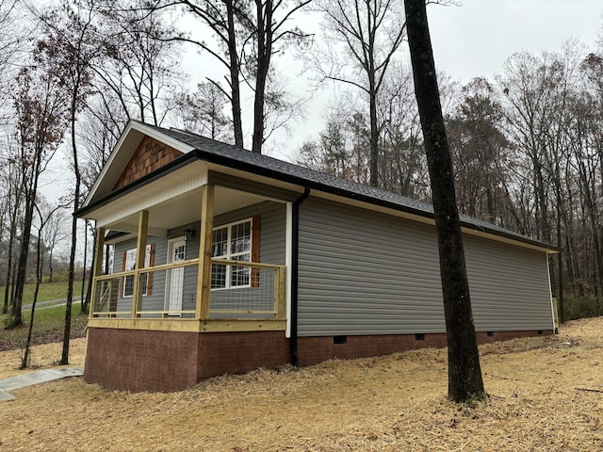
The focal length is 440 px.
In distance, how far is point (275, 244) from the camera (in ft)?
26.1

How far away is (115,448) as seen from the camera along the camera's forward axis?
430 centimetres

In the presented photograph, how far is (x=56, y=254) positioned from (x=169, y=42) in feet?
116

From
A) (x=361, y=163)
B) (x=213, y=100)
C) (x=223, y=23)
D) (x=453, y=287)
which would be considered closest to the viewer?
(x=453, y=287)

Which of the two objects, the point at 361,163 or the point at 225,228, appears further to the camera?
the point at 361,163

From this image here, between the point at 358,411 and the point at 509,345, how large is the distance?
7.83m

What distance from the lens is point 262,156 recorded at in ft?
32.9

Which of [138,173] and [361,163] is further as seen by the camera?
[361,163]

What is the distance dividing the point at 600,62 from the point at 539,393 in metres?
20.7

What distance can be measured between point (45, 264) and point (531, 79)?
51037mm

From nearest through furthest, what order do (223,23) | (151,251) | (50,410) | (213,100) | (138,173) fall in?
(50,410) < (138,173) < (151,251) < (223,23) < (213,100)

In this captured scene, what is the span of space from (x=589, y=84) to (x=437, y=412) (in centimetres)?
2187

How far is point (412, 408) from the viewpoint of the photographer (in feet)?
14.5

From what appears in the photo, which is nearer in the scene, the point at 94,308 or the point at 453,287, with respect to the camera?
the point at 453,287

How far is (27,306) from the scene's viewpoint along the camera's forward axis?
30.5 metres

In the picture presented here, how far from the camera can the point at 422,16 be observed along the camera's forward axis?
16.0 feet

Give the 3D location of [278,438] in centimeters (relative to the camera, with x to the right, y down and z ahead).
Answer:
(-21, 195, 400)

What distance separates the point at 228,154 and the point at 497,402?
5.06 m

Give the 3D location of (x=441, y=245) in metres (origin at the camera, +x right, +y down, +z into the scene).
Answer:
(1.47, 0.20, 4.58)

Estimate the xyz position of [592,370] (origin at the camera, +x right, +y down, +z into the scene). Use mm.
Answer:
(4294, 2136, 6438)

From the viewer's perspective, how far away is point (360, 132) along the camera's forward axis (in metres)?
23.1

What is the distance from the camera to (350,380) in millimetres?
6492

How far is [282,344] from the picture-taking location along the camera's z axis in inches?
278
